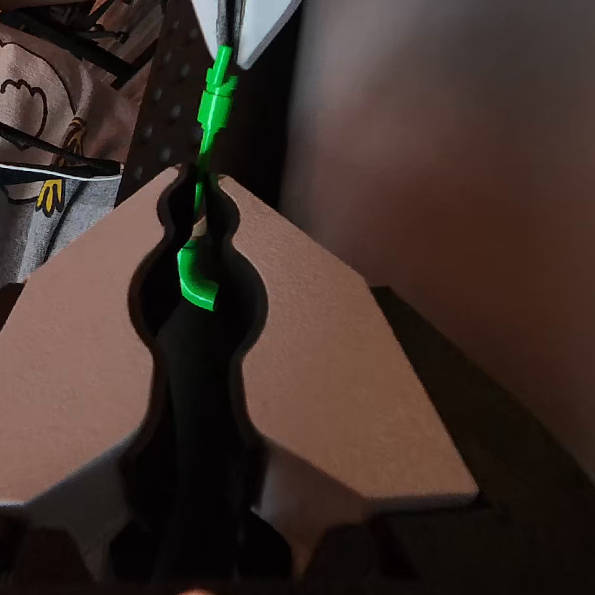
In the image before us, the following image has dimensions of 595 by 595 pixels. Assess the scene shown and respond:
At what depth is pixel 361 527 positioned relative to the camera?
67 millimetres

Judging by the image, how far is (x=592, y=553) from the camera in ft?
0.225

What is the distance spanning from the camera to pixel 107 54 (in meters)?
1.293

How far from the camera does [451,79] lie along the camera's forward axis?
15.4 cm

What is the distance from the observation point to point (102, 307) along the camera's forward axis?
8.8 centimetres

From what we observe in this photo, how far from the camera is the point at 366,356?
8.6 centimetres
